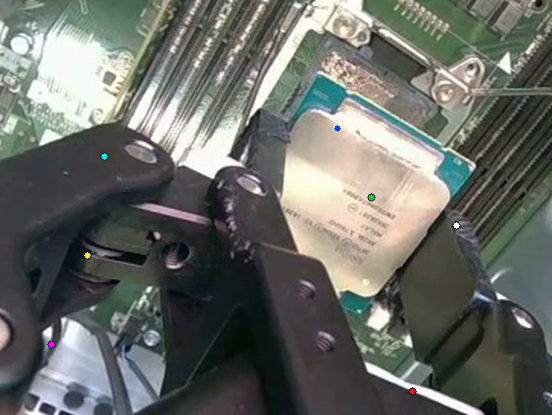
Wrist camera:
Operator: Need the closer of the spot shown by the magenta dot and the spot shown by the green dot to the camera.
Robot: spot shown by the green dot
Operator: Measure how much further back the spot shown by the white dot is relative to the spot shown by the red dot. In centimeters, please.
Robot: 5.6
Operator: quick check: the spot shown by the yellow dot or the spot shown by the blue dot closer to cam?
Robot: spot shown by the yellow dot
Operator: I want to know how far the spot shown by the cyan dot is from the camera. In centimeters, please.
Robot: 10.3
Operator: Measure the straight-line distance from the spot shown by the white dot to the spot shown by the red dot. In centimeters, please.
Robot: 6.6
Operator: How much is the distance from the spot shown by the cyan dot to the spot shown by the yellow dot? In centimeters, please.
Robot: 1.7
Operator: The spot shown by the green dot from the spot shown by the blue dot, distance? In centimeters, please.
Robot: 1.9
